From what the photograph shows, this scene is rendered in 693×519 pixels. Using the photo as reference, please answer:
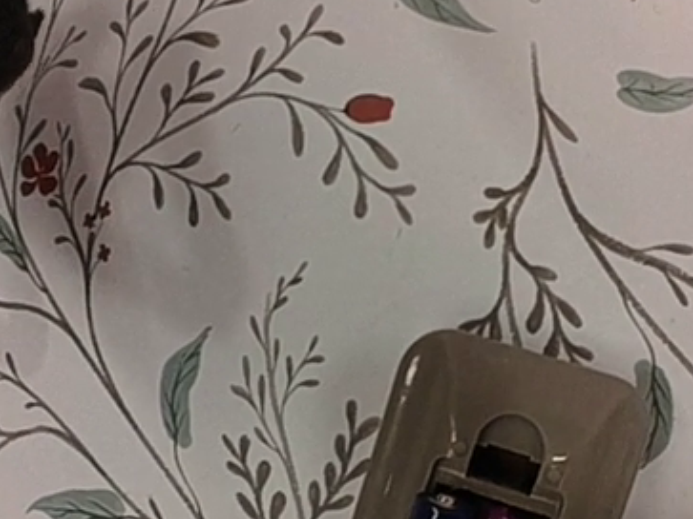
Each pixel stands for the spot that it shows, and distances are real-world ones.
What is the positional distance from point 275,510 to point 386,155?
83 millimetres

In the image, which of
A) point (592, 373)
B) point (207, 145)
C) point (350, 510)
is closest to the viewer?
point (592, 373)

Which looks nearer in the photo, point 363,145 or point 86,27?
point 363,145

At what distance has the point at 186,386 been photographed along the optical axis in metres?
0.149

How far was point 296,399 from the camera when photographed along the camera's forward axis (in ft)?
0.462

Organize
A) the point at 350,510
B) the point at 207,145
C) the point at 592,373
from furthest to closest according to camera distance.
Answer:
the point at 207,145
the point at 350,510
the point at 592,373

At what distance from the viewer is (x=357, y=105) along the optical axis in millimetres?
148

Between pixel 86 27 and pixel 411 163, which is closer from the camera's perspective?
pixel 411 163

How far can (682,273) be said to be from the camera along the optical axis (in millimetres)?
123

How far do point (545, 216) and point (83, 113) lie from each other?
0.126m

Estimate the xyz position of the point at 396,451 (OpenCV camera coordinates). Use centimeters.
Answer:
(0.8, 3.4, 11.3)

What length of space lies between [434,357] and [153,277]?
3.01 inches

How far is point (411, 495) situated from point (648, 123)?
0.303ft

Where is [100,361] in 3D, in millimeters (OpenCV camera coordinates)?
(-63, 25, 156)

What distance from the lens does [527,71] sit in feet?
0.453

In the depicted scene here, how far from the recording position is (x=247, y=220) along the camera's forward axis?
150 mm

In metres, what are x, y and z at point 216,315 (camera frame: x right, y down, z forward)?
(-0.030, 0.013, 0.149)

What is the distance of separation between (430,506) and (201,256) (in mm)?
79

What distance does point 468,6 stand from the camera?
0.474ft

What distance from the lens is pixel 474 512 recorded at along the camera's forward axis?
0.107 m

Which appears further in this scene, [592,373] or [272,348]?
[272,348]

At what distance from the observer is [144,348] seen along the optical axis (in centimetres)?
15.3

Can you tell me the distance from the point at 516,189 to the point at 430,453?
5.9cm
